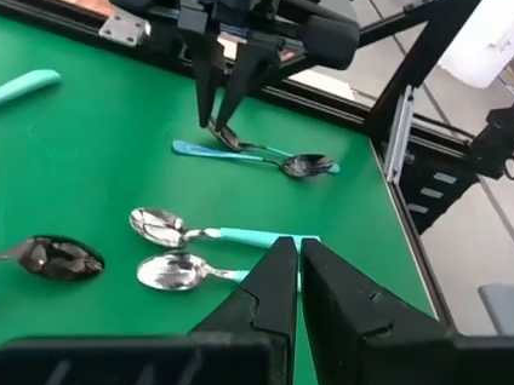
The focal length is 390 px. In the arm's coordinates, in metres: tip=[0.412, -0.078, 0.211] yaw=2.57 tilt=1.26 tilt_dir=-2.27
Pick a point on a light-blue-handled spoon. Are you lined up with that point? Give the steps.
Light-blue-handled spoon: pixel (155, 223)
Where the gripper would land, going straight down: below the image
Gap right in the image ≈ -0.038 m
Gap up in the image ≈ 0.175 m
Image right, in the arm's axes = (cos(yaw), sin(yaw)) = (cos(2.57), sin(2.57)) = (-0.841, 0.541)
Image up, in the arm's axes = (-sin(yaw), cos(yaw)) = (-0.541, -0.841)
Move = gap right × image right + gap up × image up = -0.038 × (-0.841, 0.541) + 0.175 × (-0.541, -0.841) = (-0.063, -0.168) m
Target = tip + move = (0.412, -0.078) + (-0.063, -0.168) = (0.349, -0.246) m
Length of the move = √((-0.063)² + (-0.168)²) = 0.179 m
Lined up (within 0.02 m)? 0.179 ≥ 0.02, so no
